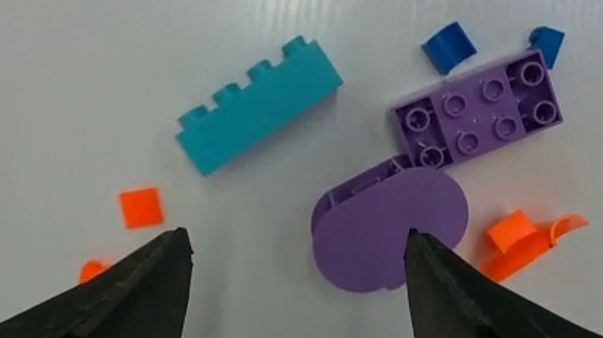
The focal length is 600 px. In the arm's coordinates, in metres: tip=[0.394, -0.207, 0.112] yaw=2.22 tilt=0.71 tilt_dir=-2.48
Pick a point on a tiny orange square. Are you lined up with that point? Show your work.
Tiny orange square: pixel (141, 208)
Where the gripper would land if lowered straight down: (309, 178)
Error right in the picture ≈ -0.072 m
Error up in the picture ≈ -0.012 m
Picture right, in the arm's axes = (cos(yaw), sin(yaw)) = (cos(2.22), sin(2.22)) = (-0.605, 0.797)
Picture up, in the arm's axes = (-sin(yaw), cos(yaw)) = (-0.797, -0.605)
Move = error right * picture right + error up * picture up = -0.072 * (-0.605, 0.797) + (-0.012) * (-0.797, -0.605) = (0.053, -0.050) m
New position = tip + move = (0.394, -0.207) + (0.053, -0.050) = (0.447, -0.257) m
Distance to move = sqrt(0.053^2 + (-0.050)^2) = 0.073 m
Lined up (within 0.02 m)? 0.073 >= 0.02, so no
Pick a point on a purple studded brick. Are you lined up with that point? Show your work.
Purple studded brick: pixel (481, 109)
Where the gripper would land if lowered straight down: (309, 178)
Error right in the picture ≈ 0.069 m
Error up in the picture ≈ 0.029 m
Picture right, in the arm's axes = (cos(yaw), sin(yaw)) = (cos(2.22), sin(2.22)) = (-0.605, 0.797)
Picture up, in the arm's axes = (-sin(yaw), cos(yaw)) = (-0.797, -0.605)
Move = error right * picture right + error up * picture up = 0.069 * (-0.605, 0.797) + 0.029 * (-0.797, -0.605) = (-0.065, 0.037) m
New position = tip + move = (0.394, -0.207) + (-0.065, 0.037) = (0.329, -0.170) m
Distance to move = sqrt((-0.065)^2 + 0.037^2) = 0.075 m
Lined up (within 0.02 m)? 0.075 >= 0.02, so no
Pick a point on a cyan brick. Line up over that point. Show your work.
Cyan brick: pixel (259, 105)
Where the gripper would land if lowered straight down: (309, 178)
Error right in the picture ≈ -0.017 m
Error up in the picture ≈ 0.033 m
Picture right, in the arm's axes = (cos(yaw), sin(yaw)) = (cos(2.22), sin(2.22)) = (-0.605, 0.797)
Picture up, in the arm's axes = (-sin(yaw), cos(yaw)) = (-0.797, -0.605)
Move = error right * picture right + error up * picture up = -0.017 * (-0.605, 0.797) + 0.033 * (-0.797, -0.605) = (-0.016, -0.034) m
New position = tip + move = (0.394, -0.207) + (-0.016, -0.034) = (0.378, -0.241) m
Distance to move = sqrt((-0.016)^2 + (-0.034)^2) = 0.038 m
Lined up to begin with (within 0.02 m)? 0.038 >= 0.02, so no
